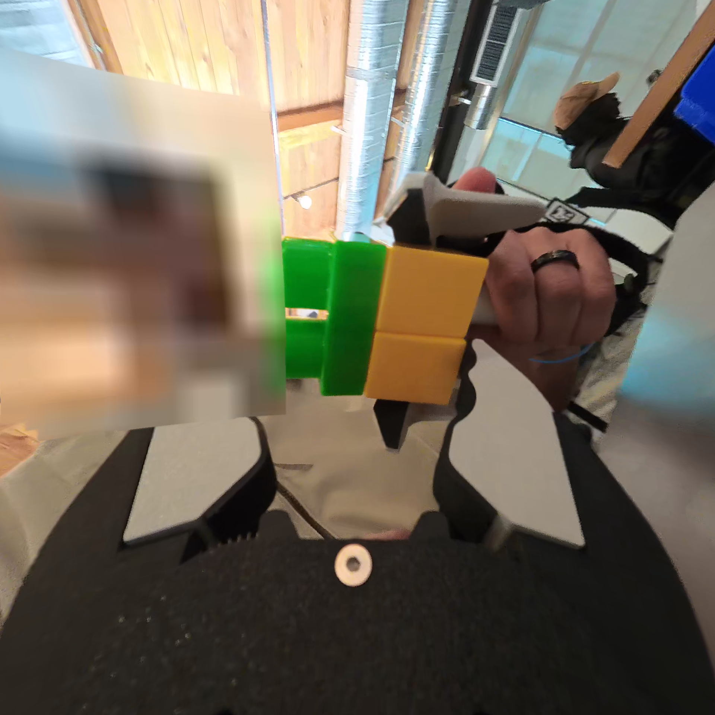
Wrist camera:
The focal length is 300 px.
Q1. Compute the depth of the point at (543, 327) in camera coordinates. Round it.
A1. It's roughly 0.16 metres from the lens.

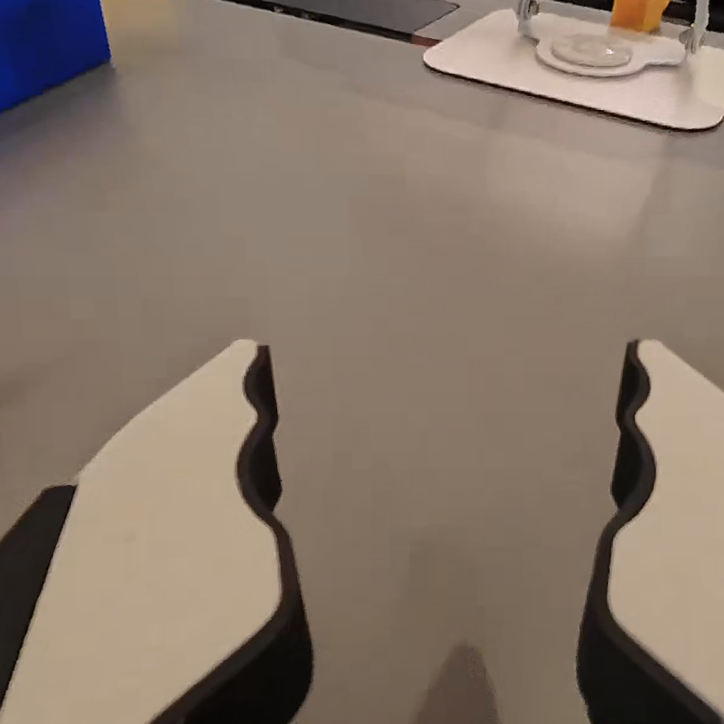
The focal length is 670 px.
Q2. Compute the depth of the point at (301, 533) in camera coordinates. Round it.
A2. It's roughly 0.22 metres from the lens.

